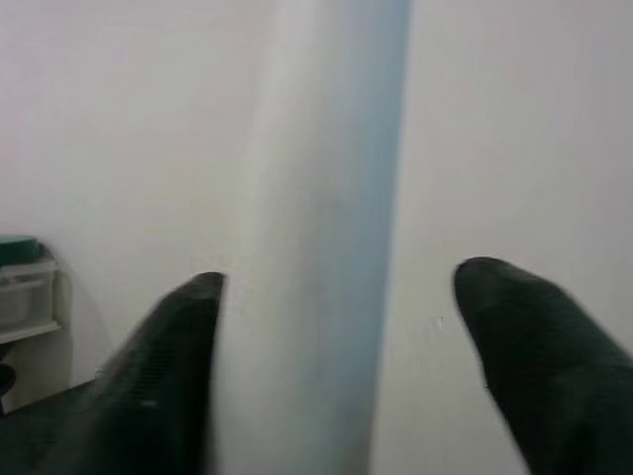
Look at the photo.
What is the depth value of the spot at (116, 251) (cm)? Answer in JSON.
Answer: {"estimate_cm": 81.9}
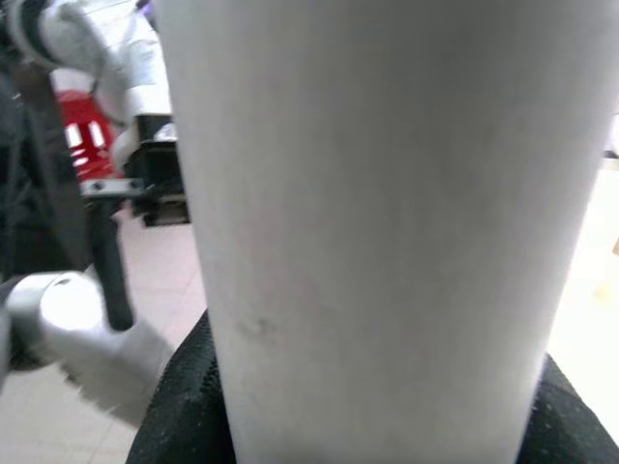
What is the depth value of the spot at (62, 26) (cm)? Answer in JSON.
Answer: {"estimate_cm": 27.6}
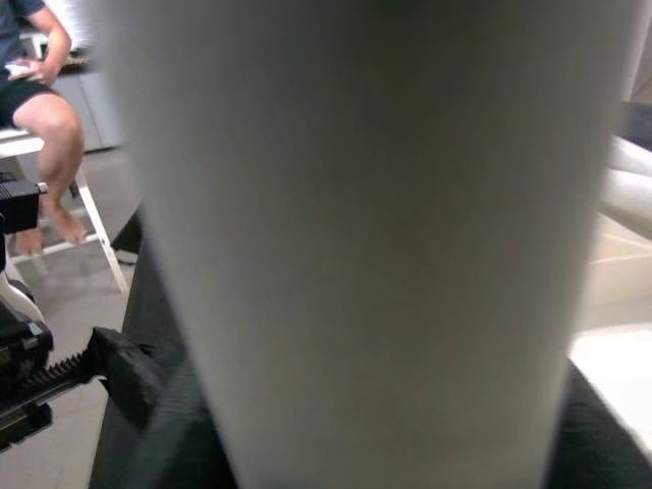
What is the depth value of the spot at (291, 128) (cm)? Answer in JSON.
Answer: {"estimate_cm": 4.2}
